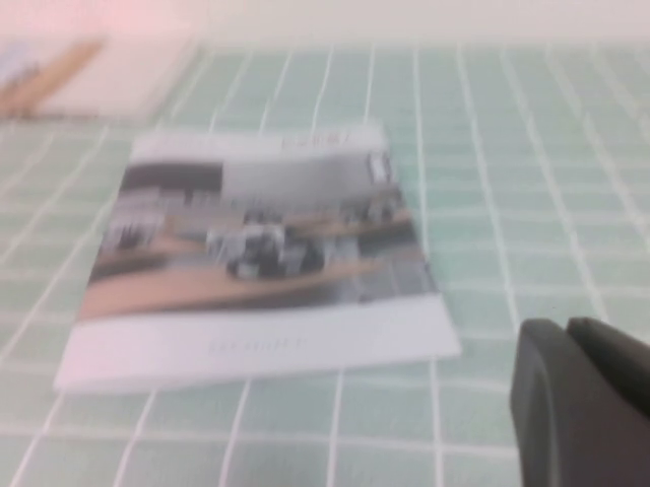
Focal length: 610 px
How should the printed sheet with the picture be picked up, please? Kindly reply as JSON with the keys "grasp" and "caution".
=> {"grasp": "pinch it gently by one edge", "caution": "avoid creasing or tearing the paper"}
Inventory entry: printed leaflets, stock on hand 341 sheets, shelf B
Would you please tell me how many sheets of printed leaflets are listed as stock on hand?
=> There are 341 sheets of printed leaflets in stock.
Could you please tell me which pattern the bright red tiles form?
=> A grid, but they're pale green
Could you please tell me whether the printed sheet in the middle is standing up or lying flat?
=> Lying flat
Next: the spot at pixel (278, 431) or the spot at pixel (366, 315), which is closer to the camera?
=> the spot at pixel (278, 431)
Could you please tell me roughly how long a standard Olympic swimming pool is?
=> 50 metres
